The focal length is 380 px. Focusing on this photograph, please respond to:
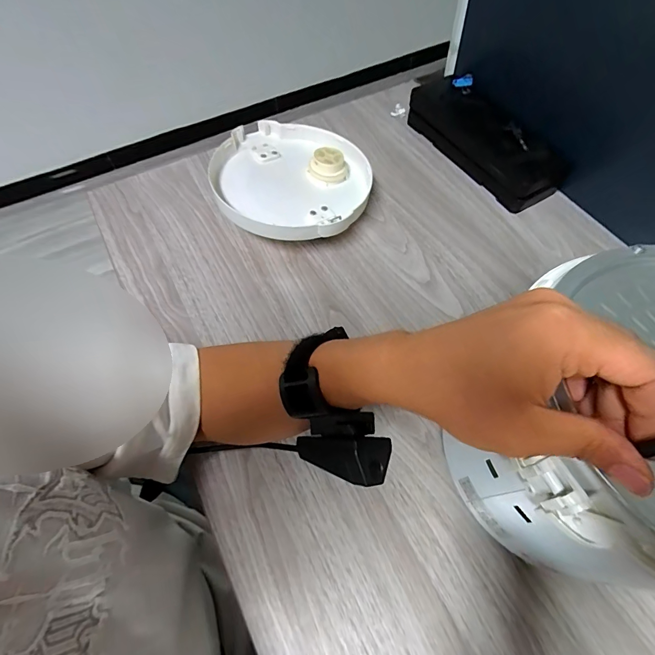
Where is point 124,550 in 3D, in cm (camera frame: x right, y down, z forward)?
(-13.4, 14.7, 24.8)

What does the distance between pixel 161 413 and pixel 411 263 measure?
342mm

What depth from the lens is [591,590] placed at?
31.4 centimetres

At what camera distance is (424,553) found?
0.327 metres

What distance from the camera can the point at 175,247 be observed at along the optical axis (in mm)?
490

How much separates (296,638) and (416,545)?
12.1 cm

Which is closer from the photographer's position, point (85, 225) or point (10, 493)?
point (10, 493)

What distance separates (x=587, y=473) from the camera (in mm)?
184

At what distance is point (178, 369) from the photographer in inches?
11.50

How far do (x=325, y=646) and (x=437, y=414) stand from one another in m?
0.247

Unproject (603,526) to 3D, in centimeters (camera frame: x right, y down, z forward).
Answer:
(13.3, 9.6, 18.0)

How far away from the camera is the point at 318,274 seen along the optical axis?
1.553ft

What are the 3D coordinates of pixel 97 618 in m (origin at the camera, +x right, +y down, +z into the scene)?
(-0.130, 0.164, 0.212)

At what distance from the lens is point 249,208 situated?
1.640 ft

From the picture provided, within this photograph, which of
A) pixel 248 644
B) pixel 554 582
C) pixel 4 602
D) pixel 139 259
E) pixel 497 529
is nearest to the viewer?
pixel 4 602

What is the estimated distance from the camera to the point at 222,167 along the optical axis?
506 mm

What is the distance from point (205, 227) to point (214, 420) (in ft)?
0.999

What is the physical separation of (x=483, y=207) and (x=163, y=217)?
0.445 m

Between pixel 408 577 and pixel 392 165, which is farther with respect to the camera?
pixel 392 165

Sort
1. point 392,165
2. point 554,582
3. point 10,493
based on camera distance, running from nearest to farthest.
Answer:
point 10,493, point 554,582, point 392,165

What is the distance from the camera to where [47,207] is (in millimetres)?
1492

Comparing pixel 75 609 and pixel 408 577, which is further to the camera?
pixel 408 577

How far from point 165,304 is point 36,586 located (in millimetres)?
308
